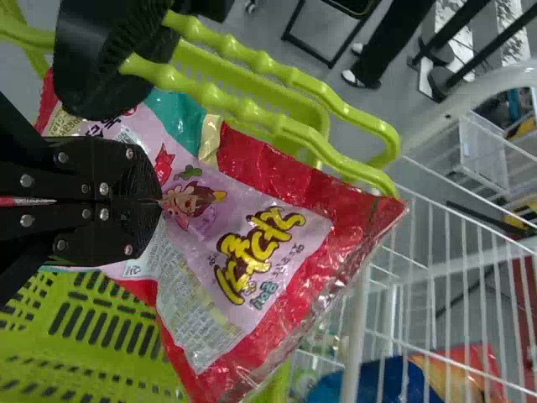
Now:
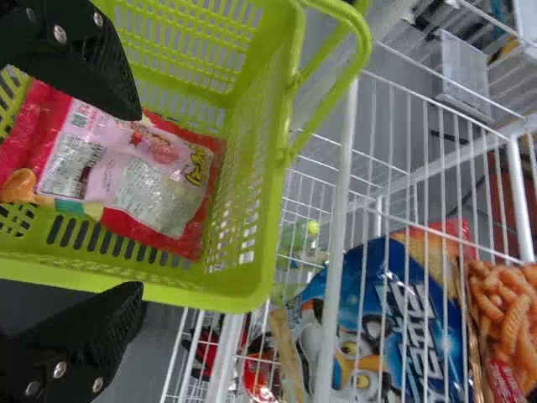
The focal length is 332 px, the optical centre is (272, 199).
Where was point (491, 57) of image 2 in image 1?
[508, 132]
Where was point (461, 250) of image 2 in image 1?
[487, 385]
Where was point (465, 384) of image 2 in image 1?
out of view
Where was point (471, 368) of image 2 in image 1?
out of view
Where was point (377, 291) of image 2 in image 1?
out of view
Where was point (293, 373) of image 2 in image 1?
out of view
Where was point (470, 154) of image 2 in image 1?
[493, 260]
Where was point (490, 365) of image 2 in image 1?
out of view
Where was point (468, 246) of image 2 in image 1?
[495, 383]
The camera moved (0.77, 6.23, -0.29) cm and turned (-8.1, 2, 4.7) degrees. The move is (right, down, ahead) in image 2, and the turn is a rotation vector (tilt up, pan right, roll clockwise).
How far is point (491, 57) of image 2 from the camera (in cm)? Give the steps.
Match in image 1: (508, 132)
Lens distortion: small
Corrected for the turn = (508, 132) rotated by (8.1, -2, -4.7) degrees = (492, 64)
Shift in y = 64 - 57 = 7 px, too small to triangulate
Depth by eye ≈ 218.3 cm
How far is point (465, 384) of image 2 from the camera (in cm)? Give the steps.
Match in image 1: out of view, so can't triangulate
Depth by eye ≈ 29.6 cm
